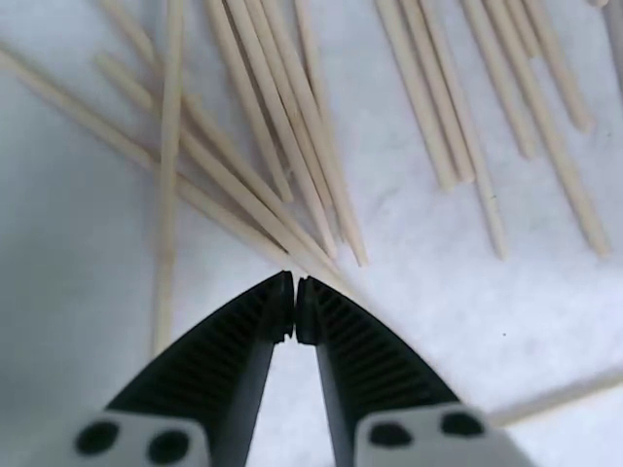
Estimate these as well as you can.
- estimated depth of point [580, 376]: 18.5 centimetres
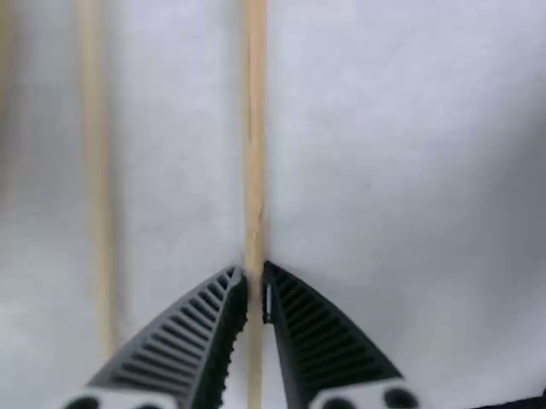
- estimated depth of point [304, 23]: 9.5 centimetres
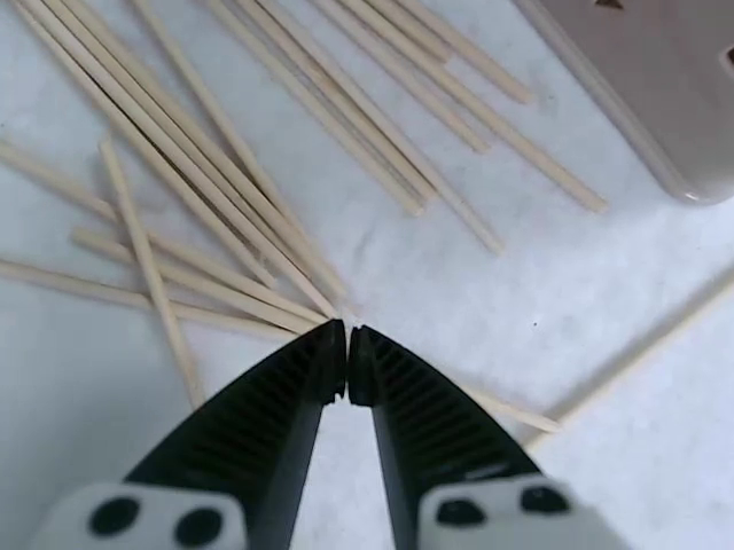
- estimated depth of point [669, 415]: 20.4 centimetres
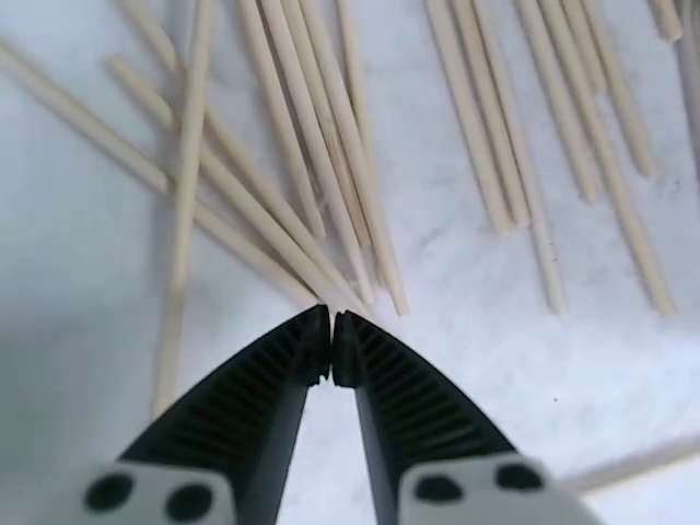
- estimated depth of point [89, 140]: 14.7 centimetres
